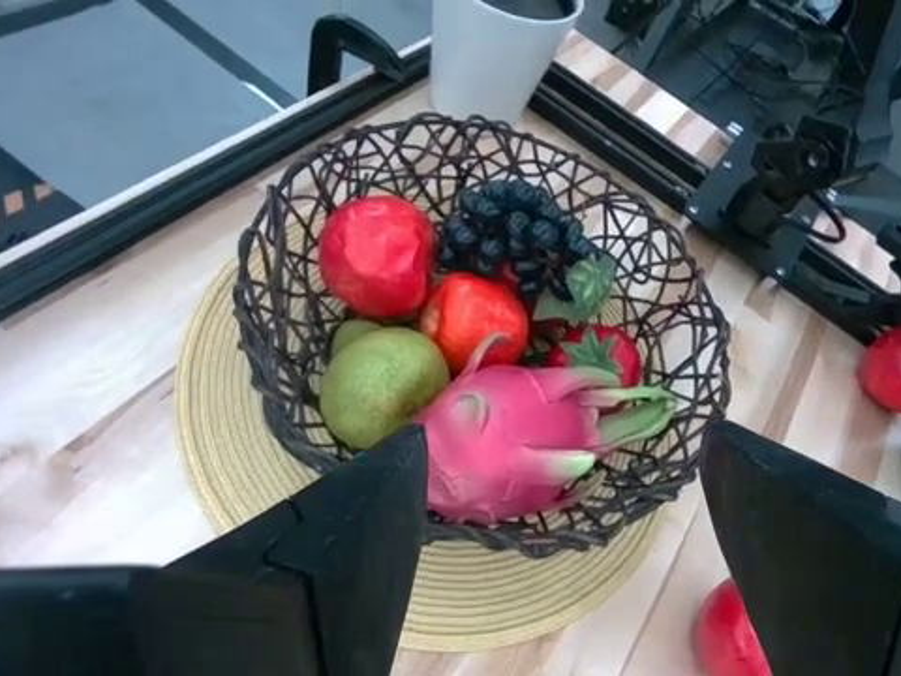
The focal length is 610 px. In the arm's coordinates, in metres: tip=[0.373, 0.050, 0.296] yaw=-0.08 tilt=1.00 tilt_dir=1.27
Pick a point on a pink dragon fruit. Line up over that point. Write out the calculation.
Pink dragon fruit: pixel (522, 442)
Going straight down, the gripper lands at: (357, 668)
Offset right in the image: about 0.058 m
Offset up in the image: about 0.096 m
Image right, in the arm's axes = (cos(yaw), sin(yaw)) = (cos(-0.08), sin(-0.08)) = (0.997, -0.080)
Image up, in the arm's axes = (-sin(yaw), cos(yaw)) = (0.080, 0.997)
Move = offset right * image right + offset up * image up = 0.058 * (0.997, -0.080) + 0.096 * (0.080, 0.997) = (0.066, 0.091) m
Goal = tip + move = (0.373, 0.050) + (0.066, 0.091) = (0.439, 0.141) m
Length of the move = sqrt(0.066^2 + 0.091^2) = 0.112 m
Already lined up (within 0.02 m)? 0.112 >= 0.02, so no
